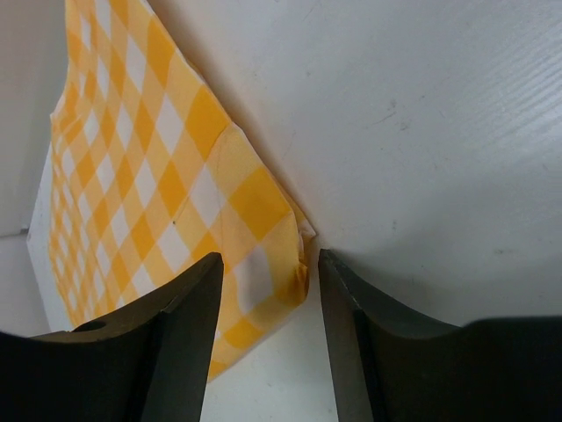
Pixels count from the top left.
Prompt: When you look at this photo, can you tell me which of the two, point (5, 289) or point (178, 400), is positioned farther away from the camera that took it?
Response: Point (5, 289) sits farther back.

Prompt: Point to the table. If something is missing from the image, reply "none".
Response: (421, 114)

Prompt: i need the depth for point (115, 214)
Use metres.
Response: 0.273 meters or so.

